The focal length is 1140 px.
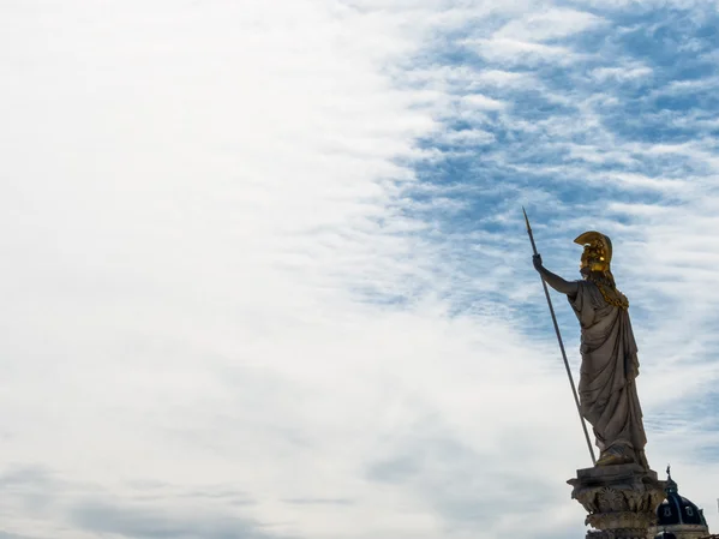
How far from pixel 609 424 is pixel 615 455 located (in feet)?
2.54

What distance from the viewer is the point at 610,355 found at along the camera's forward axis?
23.7 meters

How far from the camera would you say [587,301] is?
78.2 ft

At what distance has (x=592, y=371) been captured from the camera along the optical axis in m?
23.8

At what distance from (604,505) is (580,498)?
581mm

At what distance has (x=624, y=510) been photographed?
878 inches

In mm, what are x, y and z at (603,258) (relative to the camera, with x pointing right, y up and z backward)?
(5240, 232, -24435)

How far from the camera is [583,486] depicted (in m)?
22.9

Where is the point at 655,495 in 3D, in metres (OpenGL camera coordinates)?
(5.94, -4.52, -22.76)

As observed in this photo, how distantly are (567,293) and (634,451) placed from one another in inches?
140

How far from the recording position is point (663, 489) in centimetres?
2301

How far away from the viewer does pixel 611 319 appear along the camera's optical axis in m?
23.8

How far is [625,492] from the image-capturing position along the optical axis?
22.3 metres

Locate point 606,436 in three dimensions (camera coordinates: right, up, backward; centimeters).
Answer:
(506, -341, -2323)

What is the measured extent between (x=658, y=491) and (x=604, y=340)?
10.7ft

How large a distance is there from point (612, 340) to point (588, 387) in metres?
1.10

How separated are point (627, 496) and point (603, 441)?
1.41 m

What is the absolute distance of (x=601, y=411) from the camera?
77.0 feet
